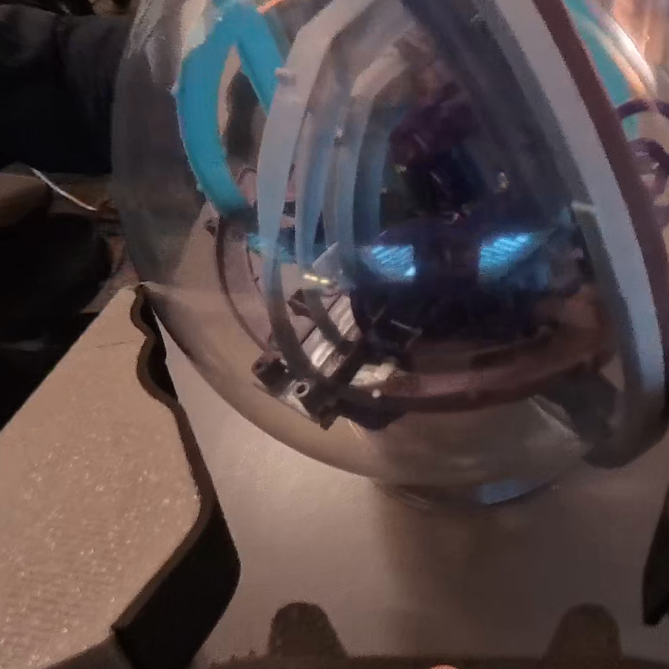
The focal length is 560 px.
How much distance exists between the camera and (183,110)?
0.348 ft

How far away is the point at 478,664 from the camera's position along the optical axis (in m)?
0.052

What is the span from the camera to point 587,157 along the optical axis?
6.8cm

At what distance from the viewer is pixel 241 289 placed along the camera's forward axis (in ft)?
0.354

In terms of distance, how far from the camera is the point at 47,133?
445 mm

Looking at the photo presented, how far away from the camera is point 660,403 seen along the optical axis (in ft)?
0.274

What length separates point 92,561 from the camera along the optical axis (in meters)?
0.073

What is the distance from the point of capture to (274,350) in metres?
0.109

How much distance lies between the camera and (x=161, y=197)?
11.4cm
